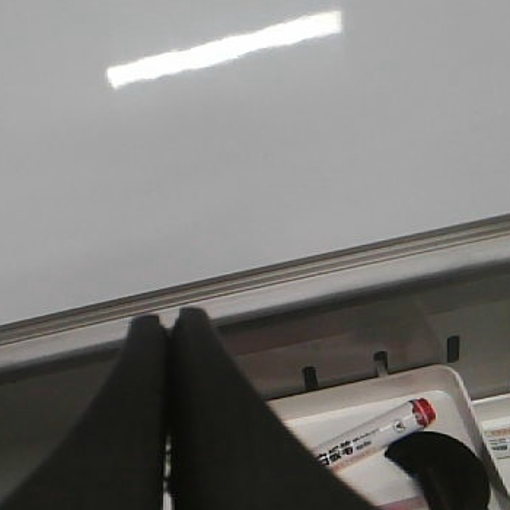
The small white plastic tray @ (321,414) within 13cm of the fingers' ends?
No.

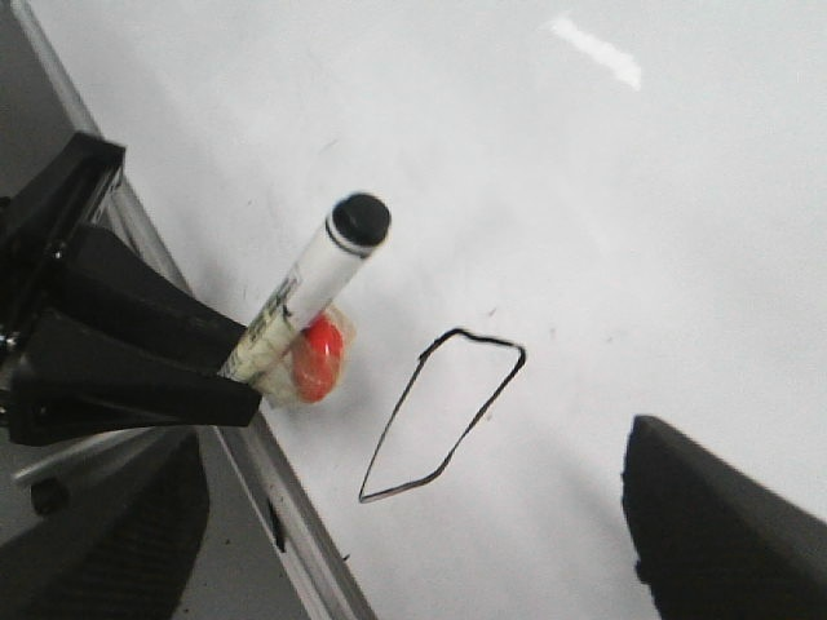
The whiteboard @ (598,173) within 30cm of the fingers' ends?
Yes.

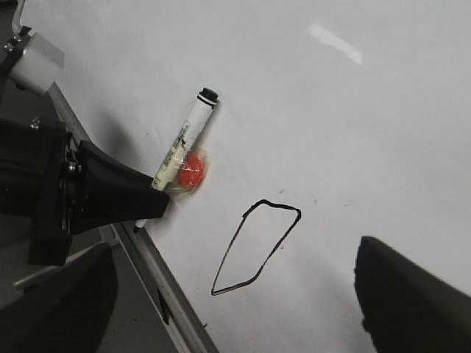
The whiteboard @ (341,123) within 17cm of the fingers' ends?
Yes.

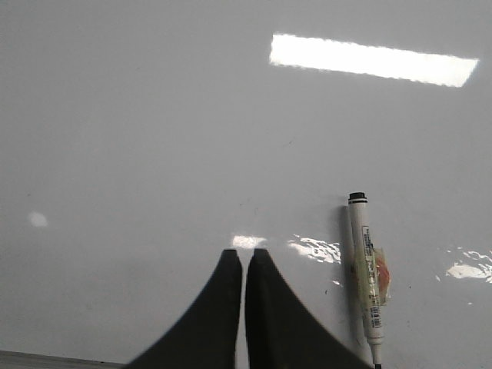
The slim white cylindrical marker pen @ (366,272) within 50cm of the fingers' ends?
Yes.

